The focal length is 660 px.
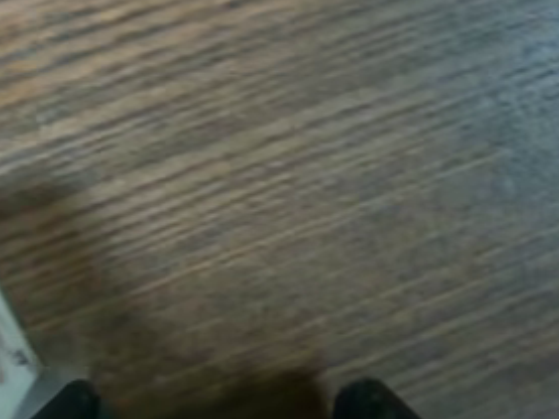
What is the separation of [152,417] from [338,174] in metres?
0.05

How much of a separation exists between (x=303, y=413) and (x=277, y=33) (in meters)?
0.06

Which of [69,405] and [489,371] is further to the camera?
[489,371]

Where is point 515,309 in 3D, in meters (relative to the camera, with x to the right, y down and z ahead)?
(0.038, 0.016, 0.109)

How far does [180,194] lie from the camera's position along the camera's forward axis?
3.85 inches

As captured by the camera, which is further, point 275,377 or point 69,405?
point 275,377

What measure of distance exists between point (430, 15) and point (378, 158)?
0.077 feet

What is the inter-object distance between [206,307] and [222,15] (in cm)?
4.4

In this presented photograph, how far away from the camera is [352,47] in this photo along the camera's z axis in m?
0.10

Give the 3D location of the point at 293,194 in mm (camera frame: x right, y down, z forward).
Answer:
(2, -2, 101)

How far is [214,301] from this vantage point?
0.10m

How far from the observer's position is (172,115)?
96mm

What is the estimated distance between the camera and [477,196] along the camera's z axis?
0.347ft

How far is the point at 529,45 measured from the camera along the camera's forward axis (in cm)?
10.5

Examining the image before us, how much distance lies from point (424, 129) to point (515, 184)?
0.02 m

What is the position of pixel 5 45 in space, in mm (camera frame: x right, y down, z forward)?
(-40, -24, 91)

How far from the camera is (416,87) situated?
0.336 feet

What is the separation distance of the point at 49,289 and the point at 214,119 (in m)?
0.04

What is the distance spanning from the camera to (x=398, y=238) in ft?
0.34

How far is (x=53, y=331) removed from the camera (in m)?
0.10
